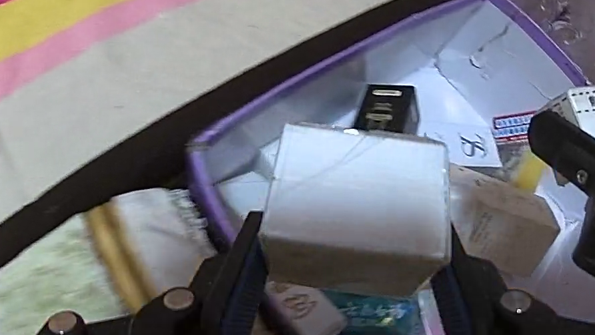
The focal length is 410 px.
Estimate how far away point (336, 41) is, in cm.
24.4
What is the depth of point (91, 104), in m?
0.166
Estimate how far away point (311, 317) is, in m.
0.210
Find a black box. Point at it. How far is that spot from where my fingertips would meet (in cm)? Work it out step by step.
Where the fingertips would meet: pixel (348, 226), depth ≈ 13.1 cm
Black box: pixel (389, 107), depth ≈ 28.8 cm
Ahead = object depth − fingertip depth = 28.8 − 13.1 = 15.7 cm
Right of the fingertips ≈ 2.9 cm
Down from the fingertips ≈ -4.3 cm
Total distance = √(ahead² + right² + down²) = √(15.7² + 2.9² + (-4.3)²) = 16.5 cm
